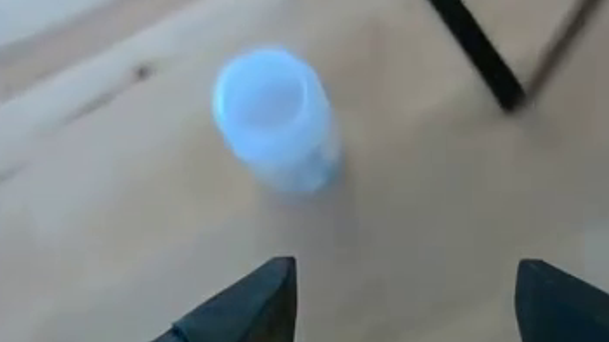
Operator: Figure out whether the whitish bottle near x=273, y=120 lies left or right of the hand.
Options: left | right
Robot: left
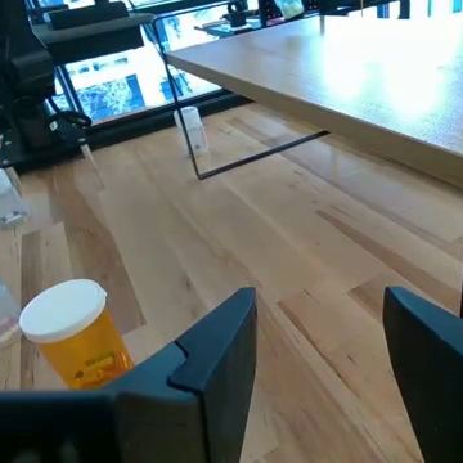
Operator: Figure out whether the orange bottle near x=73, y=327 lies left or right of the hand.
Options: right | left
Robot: left
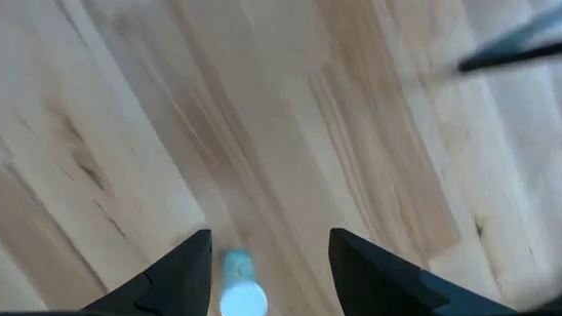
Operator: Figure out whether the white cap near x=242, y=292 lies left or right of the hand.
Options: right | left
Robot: left
